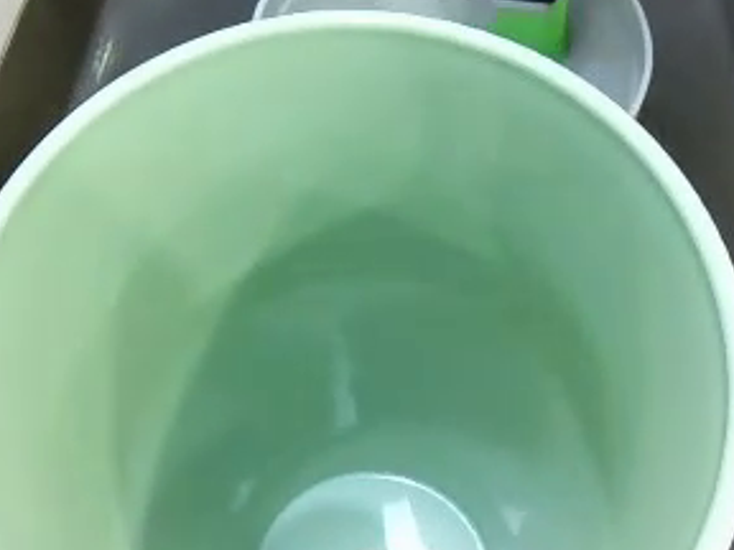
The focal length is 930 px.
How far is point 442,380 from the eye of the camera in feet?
0.56

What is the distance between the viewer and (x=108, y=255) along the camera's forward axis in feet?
0.40

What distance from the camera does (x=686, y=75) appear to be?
0.31 meters

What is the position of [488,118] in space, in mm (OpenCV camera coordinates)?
(16, -21, 121)

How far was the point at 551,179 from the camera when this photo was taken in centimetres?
12.2

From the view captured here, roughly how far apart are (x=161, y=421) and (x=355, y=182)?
0.05 metres

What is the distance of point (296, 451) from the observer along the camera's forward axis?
187mm

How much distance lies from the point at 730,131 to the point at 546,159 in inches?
8.18

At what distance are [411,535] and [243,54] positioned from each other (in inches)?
4.51

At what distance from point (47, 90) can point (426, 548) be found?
0.21 metres

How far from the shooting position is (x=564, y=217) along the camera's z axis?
0.410 feet

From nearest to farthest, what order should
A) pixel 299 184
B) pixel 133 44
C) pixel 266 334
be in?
pixel 299 184
pixel 266 334
pixel 133 44

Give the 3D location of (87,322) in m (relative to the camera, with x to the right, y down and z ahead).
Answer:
(-0.038, 0.007, 0.123)

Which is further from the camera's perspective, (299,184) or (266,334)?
(266,334)

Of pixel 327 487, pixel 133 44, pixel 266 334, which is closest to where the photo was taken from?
pixel 266 334

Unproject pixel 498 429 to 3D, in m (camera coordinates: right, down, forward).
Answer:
(0.024, 0.029, 0.169)

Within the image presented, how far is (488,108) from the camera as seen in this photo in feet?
0.39

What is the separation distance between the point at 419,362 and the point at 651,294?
0.06 metres

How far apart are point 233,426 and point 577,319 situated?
0.07 meters

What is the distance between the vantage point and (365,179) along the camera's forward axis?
0.450ft

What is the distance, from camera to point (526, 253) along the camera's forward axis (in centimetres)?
13.6

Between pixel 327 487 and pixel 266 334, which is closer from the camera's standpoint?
pixel 266 334
